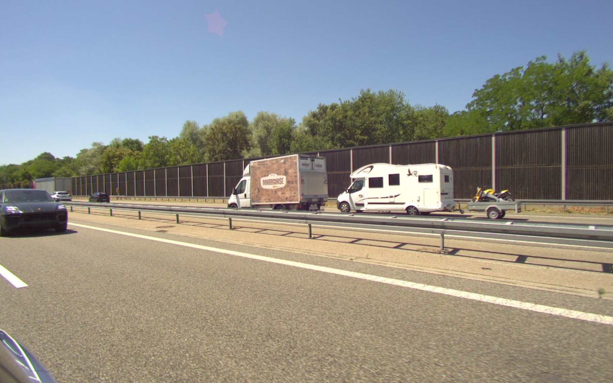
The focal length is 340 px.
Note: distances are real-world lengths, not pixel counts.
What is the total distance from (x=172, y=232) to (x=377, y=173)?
338 inches

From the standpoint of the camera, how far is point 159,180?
57056 millimetres

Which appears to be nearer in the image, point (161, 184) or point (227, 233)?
point (227, 233)

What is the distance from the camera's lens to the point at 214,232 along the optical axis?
40.7 feet

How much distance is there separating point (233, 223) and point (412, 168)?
984cm

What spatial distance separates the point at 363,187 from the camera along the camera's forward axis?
13.5 meters

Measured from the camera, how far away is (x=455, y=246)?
8713 mm

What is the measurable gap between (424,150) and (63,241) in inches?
993

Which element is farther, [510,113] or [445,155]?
[510,113]

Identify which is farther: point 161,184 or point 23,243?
point 161,184

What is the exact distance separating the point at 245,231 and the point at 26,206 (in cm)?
995

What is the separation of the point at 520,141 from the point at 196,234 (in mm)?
22748

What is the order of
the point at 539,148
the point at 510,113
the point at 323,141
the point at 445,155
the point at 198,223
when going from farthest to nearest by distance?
the point at 323,141 → the point at 510,113 → the point at 445,155 → the point at 539,148 → the point at 198,223

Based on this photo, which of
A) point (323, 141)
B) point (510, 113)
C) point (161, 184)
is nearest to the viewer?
point (510, 113)

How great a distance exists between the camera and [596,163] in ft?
70.9

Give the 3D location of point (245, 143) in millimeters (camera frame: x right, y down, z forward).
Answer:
(-8775, -6676, 48193)

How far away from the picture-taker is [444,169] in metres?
17.4

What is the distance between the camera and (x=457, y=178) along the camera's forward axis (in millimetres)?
17043

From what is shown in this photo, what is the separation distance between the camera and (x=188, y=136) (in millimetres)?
72598

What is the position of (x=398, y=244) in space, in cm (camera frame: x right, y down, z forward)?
(245, 137, 918)

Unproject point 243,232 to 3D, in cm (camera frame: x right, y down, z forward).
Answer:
(-227, 145, 1218)

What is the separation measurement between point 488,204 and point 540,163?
34.3ft

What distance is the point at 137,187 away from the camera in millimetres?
62810
